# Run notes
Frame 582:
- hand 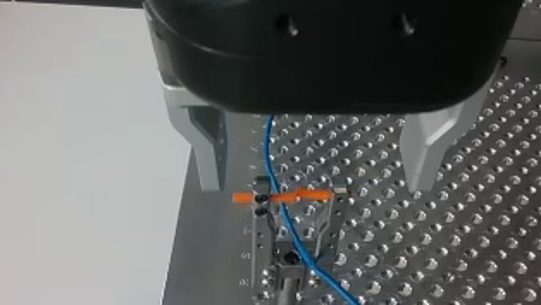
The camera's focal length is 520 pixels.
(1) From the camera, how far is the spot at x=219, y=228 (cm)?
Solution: 36.2 cm
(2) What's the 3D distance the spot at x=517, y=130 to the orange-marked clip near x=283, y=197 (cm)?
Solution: 34.3 cm
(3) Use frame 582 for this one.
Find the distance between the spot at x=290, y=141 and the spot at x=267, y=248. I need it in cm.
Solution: 23.6 cm
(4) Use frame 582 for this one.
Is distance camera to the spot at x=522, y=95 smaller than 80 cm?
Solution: yes
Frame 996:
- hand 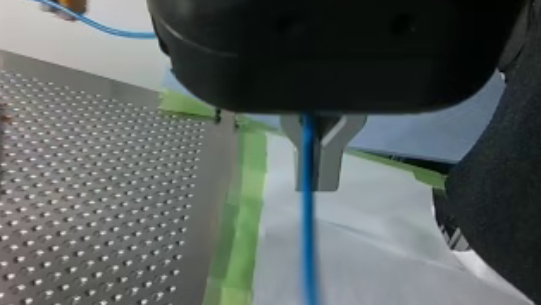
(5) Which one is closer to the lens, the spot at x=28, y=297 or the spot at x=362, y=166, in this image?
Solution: the spot at x=28, y=297
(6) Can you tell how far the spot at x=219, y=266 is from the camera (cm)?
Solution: 47.6 cm
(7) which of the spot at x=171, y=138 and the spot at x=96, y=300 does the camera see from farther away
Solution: the spot at x=171, y=138
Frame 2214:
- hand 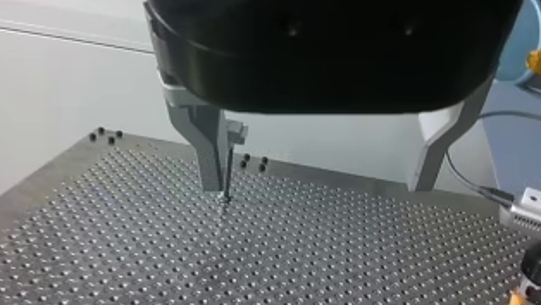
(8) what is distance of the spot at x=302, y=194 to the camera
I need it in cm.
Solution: 74.0 cm
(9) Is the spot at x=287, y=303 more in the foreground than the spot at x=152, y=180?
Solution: yes
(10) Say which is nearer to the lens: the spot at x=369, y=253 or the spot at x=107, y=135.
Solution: the spot at x=369, y=253
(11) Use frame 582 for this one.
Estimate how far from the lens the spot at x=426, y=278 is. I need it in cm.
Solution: 34.0 cm
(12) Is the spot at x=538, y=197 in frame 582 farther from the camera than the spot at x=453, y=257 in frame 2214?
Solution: no
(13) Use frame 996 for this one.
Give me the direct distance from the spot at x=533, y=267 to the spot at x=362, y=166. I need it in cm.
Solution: 25.9 cm
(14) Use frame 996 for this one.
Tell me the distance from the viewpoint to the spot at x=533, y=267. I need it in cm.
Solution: 61.8 cm
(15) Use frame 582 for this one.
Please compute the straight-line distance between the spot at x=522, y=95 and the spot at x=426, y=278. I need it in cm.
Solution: 23.1 cm
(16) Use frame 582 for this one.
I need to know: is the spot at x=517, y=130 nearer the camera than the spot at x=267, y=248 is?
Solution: no
